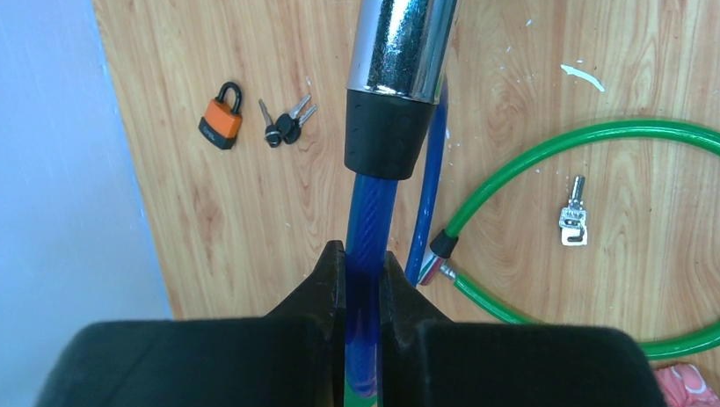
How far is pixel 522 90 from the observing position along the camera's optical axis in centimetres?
28.5

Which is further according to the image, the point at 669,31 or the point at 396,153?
the point at 669,31

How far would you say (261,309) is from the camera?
0.518 metres

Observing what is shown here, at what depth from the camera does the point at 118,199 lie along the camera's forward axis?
57.1 cm

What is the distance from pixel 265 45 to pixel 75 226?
37.6 cm

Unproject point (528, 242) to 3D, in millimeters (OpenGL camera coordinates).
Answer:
(141, -32, -312)

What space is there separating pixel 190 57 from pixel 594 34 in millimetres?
420

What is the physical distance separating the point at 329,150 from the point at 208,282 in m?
0.311

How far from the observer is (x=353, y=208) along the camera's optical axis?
0.356 ft

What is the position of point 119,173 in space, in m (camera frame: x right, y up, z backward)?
(-0.359, 0.045, -0.570)

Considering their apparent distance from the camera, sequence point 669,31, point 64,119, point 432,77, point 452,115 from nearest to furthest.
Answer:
point 432,77 < point 669,31 < point 452,115 < point 64,119

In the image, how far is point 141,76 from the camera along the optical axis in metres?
0.514

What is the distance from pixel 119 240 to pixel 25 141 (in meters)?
0.172

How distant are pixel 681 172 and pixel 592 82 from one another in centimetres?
8.5

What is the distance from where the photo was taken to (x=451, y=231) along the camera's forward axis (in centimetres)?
33.0

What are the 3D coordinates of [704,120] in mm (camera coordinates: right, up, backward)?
(221, 53, -235)

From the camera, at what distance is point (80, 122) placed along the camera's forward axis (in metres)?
0.525

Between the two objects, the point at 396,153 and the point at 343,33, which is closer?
the point at 396,153

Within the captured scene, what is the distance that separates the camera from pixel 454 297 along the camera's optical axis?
36.3 cm

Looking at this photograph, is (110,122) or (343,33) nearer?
(343,33)

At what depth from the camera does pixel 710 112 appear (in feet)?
0.764

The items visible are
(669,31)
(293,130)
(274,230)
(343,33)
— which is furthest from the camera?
(274,230)

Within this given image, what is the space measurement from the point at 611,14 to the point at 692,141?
0.321ft
